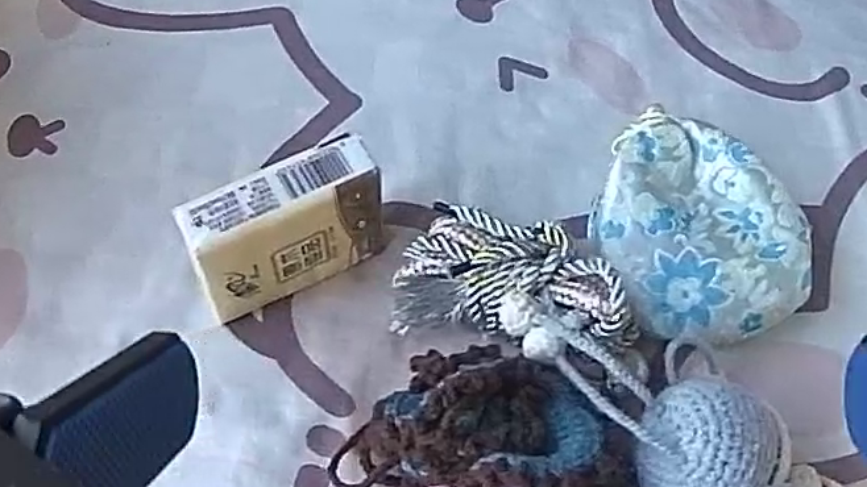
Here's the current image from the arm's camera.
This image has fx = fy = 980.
> Locate a grey-blue crochet ball and estimate the distance from the camera (inches). Write "missing" for anything that's not in the picture.
(x=713, y=450), 11.8 inches
> Planning a pinch grasp on the small tan carton: how wide is it in inches? Write "missing" for anything that's not in the picture.
Around 3.0 inches, I'd say.
